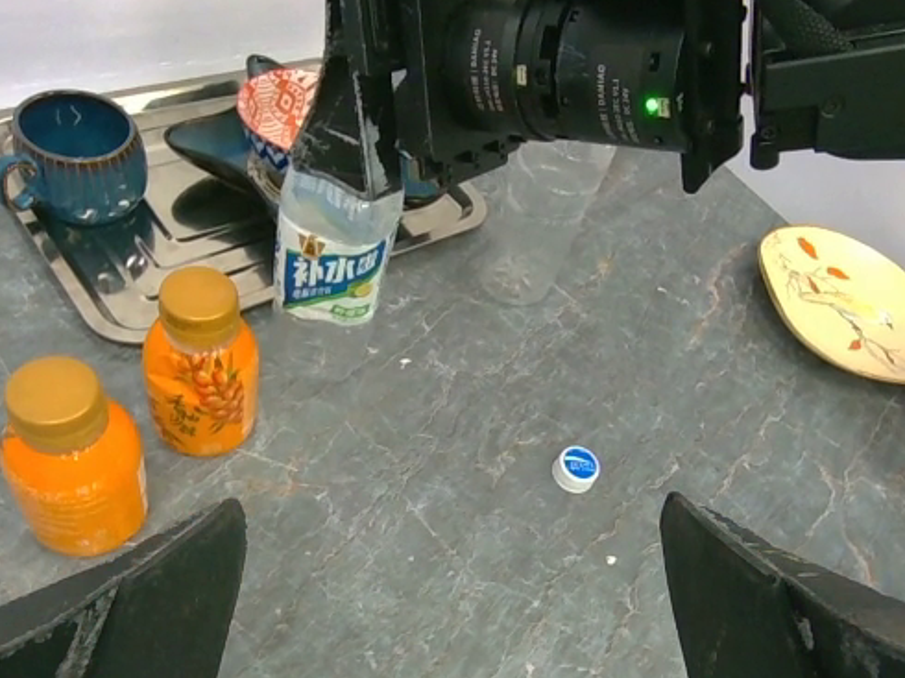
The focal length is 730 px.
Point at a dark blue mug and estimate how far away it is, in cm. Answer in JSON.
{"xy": [78, 159], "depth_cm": 47.6}
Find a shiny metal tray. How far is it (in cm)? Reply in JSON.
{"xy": [111, 266], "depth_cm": 51.2}
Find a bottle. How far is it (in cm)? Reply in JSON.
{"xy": [71, 451], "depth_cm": 33.1}
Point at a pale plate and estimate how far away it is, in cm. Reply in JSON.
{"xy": [850, 303], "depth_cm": 70.8}
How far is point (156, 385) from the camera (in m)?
0.401
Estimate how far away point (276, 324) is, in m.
0.522
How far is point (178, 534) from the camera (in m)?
0.121
